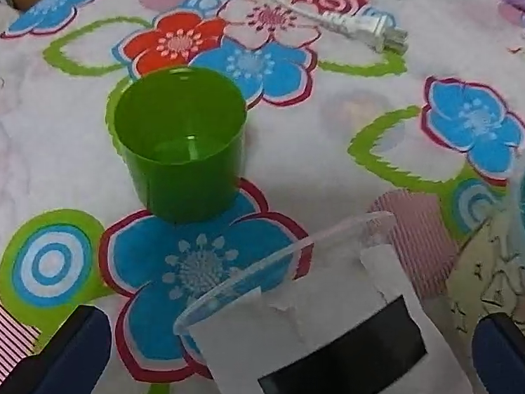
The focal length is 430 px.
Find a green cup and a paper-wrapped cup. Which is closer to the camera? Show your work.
Green cup: at (179, 146), depth ~ 19.5 cm
Paper-wrapped cup: at (342, 392), depth ~ 9.4 cm
Compare the depths: 9.4 < 19.5
Closer: paper-wrapped cup
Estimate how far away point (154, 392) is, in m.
0.143
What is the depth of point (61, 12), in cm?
26.4
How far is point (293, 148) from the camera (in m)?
0.214
